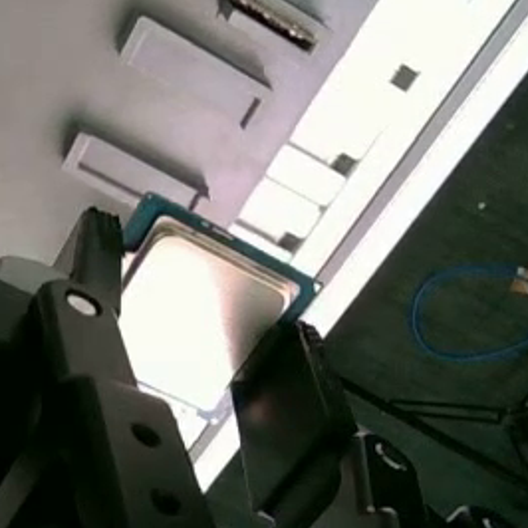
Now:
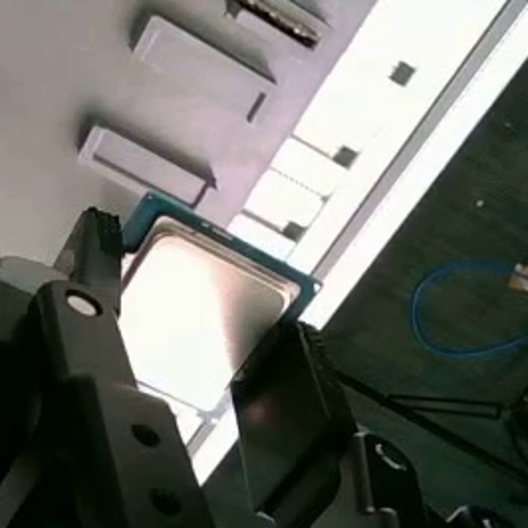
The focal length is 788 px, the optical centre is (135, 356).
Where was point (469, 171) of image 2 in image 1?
[471, 174]
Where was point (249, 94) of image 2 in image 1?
[242, 99]
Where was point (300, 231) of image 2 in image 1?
[297, 242]
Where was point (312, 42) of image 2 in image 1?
[309, 45]
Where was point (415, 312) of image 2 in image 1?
[416, 316]
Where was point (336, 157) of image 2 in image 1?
[334, 165]
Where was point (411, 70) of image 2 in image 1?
[414, 74]
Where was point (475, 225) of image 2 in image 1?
[477, 228]
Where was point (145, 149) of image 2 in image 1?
[134, 157]
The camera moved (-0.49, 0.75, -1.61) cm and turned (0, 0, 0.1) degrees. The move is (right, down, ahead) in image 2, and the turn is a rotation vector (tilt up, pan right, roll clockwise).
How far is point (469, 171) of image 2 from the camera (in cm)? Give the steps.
Same point in image 1: (471, 174)
Lens distortion: small
Without the rotation = (471, 174) rotated by (0, 0, -0.1) degrees = (471, 173)
Shift in x = 471 - 469 = 2 px, too small to triangulate
Depth ≈ 122.4 cm
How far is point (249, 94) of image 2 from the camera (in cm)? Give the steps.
Same point in image 1: (242, 99)
Lens distortion: small
Without the rotation = (242, 99) rotated by (0, 0, -0.1) degrees = (242, 99)
Shift in x = 242 - 249 = -7 px, too small to triangulate
Depth ≈ 30.9 cm
